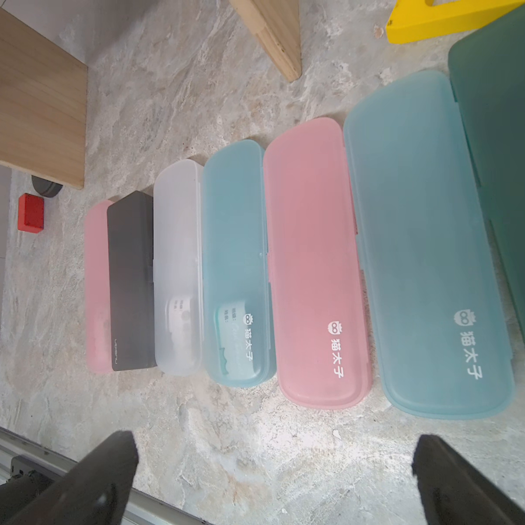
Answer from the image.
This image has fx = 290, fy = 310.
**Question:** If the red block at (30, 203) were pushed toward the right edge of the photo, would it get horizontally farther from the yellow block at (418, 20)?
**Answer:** No.

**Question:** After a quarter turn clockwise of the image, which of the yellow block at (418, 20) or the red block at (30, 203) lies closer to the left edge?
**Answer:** The red block.

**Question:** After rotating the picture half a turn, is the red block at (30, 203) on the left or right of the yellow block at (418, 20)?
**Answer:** Right.

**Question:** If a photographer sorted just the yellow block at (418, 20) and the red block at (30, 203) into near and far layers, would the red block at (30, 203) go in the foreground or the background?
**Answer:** The background.

